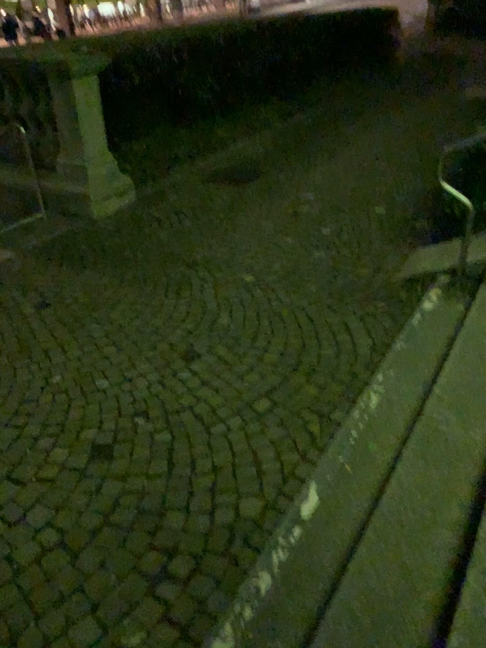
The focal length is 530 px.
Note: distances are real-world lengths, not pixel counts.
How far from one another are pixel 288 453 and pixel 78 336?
1696 mm

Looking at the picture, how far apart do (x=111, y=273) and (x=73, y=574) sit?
103 inches

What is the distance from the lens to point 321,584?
176 centimetres

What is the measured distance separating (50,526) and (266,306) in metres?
1.98

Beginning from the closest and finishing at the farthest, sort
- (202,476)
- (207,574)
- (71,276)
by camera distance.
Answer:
(207,574) < (202,476) < (71,276)

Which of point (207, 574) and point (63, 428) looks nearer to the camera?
point (207, 574)

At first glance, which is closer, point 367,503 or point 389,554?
point 389,554

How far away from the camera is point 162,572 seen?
6.50ft

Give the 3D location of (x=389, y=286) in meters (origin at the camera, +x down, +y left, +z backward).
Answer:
(-0.22, -1.05, -3.80)

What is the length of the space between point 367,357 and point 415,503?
1247 mm

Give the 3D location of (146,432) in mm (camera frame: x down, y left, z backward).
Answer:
(572, 470, -2641)

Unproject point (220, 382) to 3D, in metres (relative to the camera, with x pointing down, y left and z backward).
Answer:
(0.36, 0.12, -2.98)

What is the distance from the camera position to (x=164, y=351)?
3.26 meters

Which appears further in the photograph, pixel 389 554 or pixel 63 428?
pixel 63 428

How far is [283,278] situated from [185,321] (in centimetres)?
88

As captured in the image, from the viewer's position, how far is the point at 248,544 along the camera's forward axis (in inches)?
80.2

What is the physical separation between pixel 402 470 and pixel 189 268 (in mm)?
2553

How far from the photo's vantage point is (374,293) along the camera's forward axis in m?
3.72

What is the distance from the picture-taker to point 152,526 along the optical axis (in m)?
2.16

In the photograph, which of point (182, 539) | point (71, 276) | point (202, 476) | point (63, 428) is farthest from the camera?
point (71, 276)

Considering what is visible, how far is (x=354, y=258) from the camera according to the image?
4250 mm

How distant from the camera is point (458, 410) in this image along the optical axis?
7.30 ft

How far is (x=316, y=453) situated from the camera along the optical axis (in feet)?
7.91
